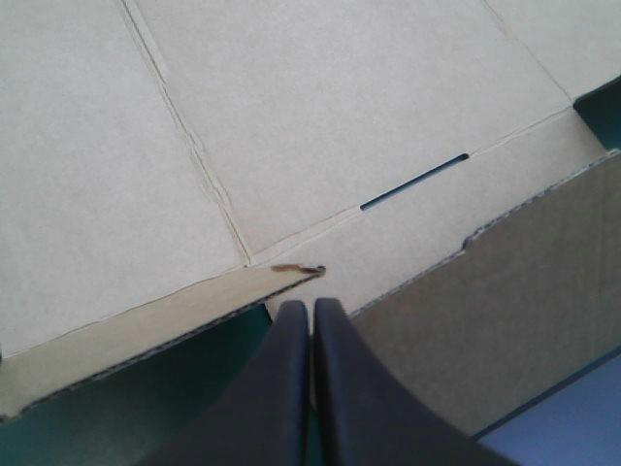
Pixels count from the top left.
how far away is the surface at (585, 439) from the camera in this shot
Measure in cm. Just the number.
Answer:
20.2
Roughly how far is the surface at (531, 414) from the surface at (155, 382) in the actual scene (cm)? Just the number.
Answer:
16.2
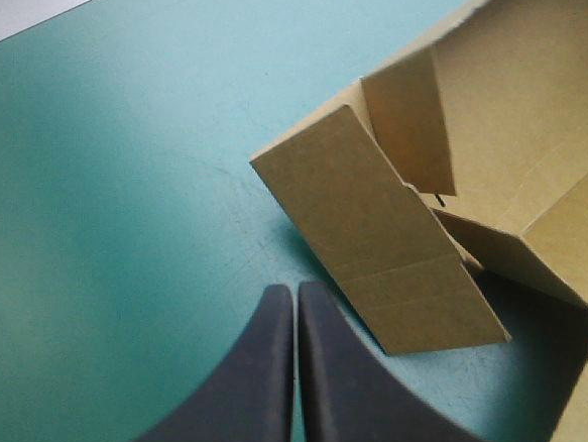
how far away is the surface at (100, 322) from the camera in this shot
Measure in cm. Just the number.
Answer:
40.1
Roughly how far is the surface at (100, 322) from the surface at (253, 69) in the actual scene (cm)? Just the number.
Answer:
26.6
